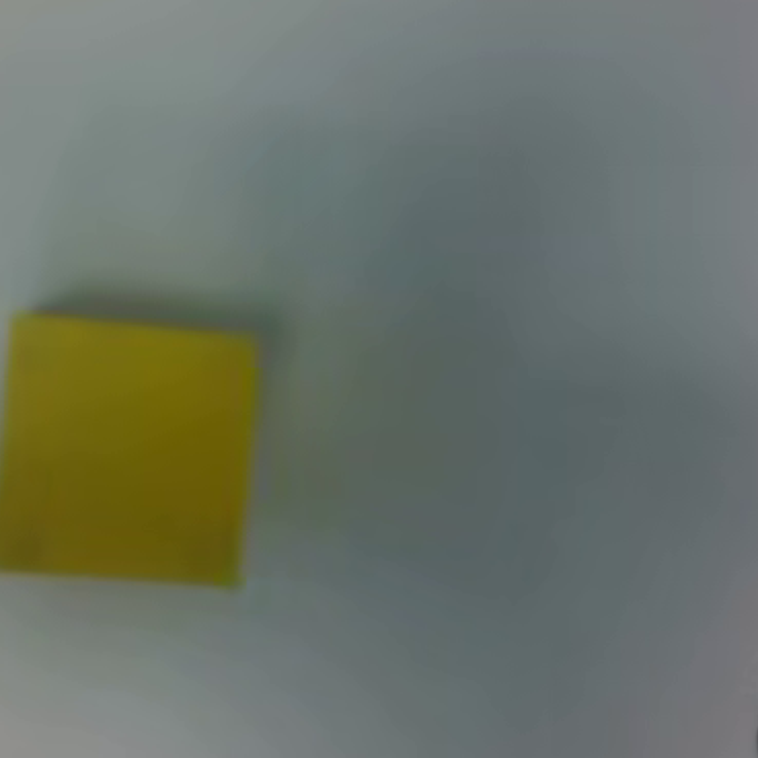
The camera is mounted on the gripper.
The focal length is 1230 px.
Along the camera's viewing axis, the loose yellow cube is 18.6 cm out.
The width across the loose yellow cube works out to 3.8 cm.
